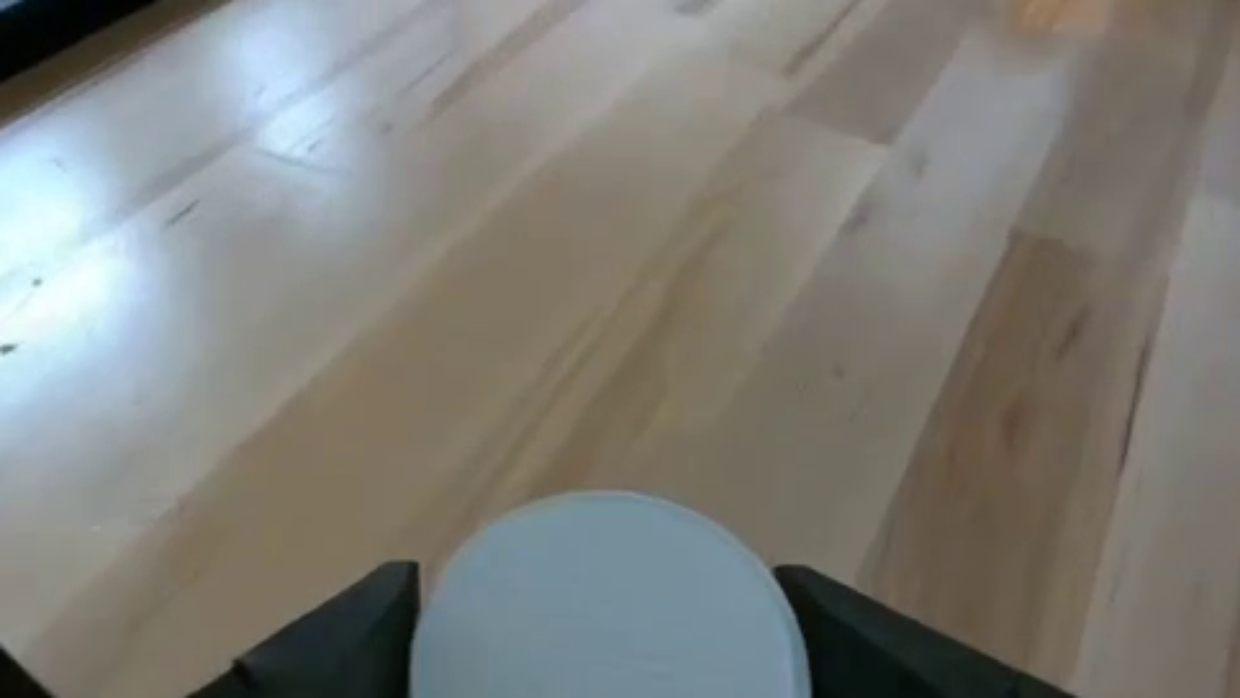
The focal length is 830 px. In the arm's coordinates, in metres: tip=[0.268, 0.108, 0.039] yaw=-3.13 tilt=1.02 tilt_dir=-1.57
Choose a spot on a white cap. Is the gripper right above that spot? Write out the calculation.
White cap: at (612, 671)
Spot straight below the gripper: (611, 605)
Gap right in the picture ≈ -0.001 m
Gap up in the picture ≈ -0.014 m
Picture right, in the arm's axes = (cos(yaw), sin(yaw)) = (cos(-3.13), sin(-3.13)) = (-1.000, -0.012)
Picture up, in the arm's axes = (-sin(yaw), cos(yaw)) = (0.012, -1.000)
Move = gap right × picture right + gap up × picture up = -0.001 × (-1.000, -0.012) + (-0.014) × (0.012, -1.000) = (0.001, 0.014) m
Goal = tip + move = (0.268, 0.108) + (0.001, 0.014) = (0.269, 0.122) m
Distance to move = √(0.001² + 0.014²) = 0.014 m
Lined up (within 0.02 m)? 0.014 < 0.02, so yes
